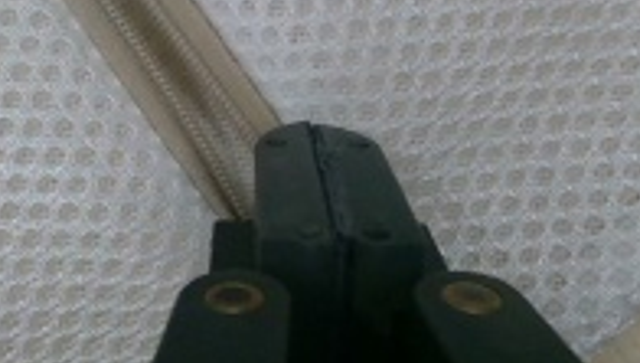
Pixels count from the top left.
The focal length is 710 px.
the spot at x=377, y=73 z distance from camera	11.6 cm.
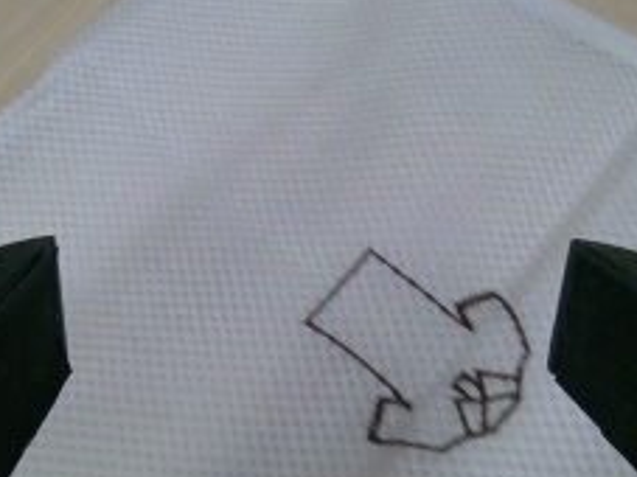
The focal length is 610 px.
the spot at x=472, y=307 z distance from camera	20.8 cm.
